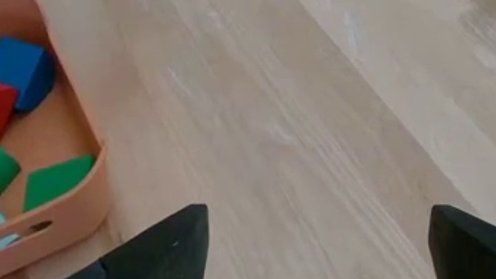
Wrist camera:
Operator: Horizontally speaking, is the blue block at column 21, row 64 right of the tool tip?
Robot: No.
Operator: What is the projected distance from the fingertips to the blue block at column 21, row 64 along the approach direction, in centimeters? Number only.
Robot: 16.9
